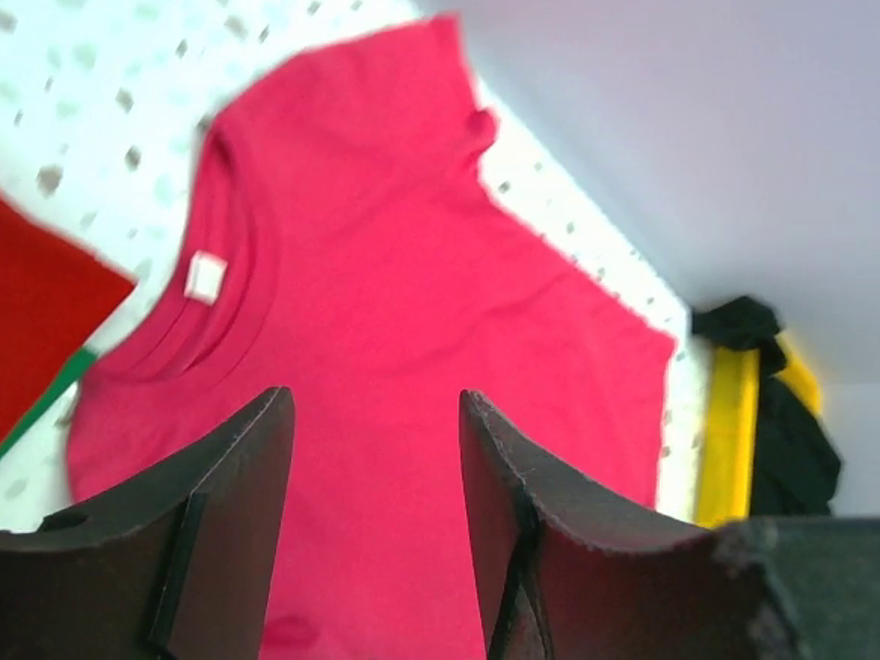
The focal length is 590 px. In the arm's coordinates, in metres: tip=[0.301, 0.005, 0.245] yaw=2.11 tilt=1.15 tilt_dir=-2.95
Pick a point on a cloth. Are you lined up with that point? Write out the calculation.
Cloth: at (382, 293)
Spot straight below the gripper: (126, 406)
Gap right in the image: about 0.186 m
Gap up in the image: about 0.091 m
Image right, in the arm's axes = (cos(yaw), sin(yaw)) = (cos(2.11), sin(2.11)) = (-0.513, 0.858)
Image up, in the arm's axes = (-sin(yaw), cos(yaw)) = (-0.858, -0.513)
Move = gap right * image right + gap up * image up = 0.186 * (-0.513, 0.858) + 0.091 * (-0.858, -0.513) = (-0.173, 0.113) m
New position = tip + move = (0.301, 0.005) + (-0.173, 0.113) = (0.128, 0.118) m
Distance to move = sqrt((-0.173)^2 + 0.113^2) = 0.207 m
Lined up (within 0.02 m)? 0.207 >= 0.02, so no
